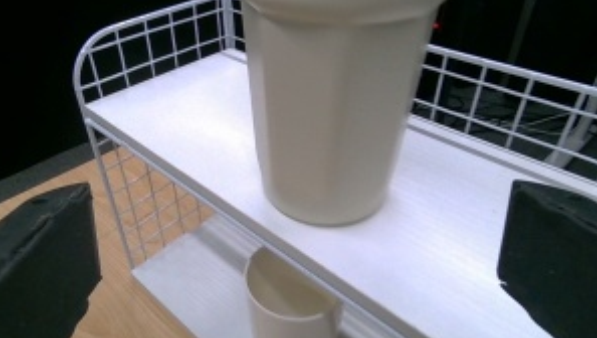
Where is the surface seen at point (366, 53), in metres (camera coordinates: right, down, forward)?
(0.025, -0.043, 0.165)

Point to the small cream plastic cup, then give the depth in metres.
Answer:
[290, 332], 0.285 metres

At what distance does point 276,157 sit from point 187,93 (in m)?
0.154

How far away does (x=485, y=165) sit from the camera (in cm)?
26.9

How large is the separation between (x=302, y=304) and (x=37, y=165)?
1192mm

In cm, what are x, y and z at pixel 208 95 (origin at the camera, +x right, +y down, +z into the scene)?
(-6.9, -5.6, 32.7)

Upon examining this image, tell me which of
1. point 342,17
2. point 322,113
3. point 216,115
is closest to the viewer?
point 342,17

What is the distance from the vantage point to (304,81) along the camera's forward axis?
17.4 centimetres

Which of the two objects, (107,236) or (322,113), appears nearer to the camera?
(322,113)

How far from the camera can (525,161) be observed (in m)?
0.271

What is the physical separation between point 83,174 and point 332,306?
1.427ft

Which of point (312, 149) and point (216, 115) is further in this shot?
point (216, 115)

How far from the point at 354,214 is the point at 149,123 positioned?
0.523 ft

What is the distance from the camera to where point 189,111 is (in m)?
0.309

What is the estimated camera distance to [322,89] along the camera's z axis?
0.175 metres

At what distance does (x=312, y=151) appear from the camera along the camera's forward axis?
0.194 metres

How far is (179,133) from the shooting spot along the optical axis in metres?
0.287

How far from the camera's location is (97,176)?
0.569 m
